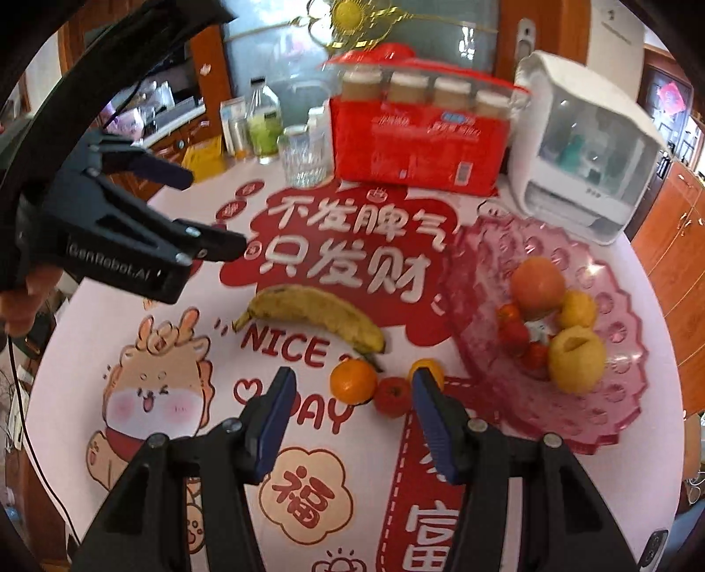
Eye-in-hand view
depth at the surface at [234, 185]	46.2 centimetres
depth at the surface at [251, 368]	24.9 centimetres
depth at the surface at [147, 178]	13.6 centimetres
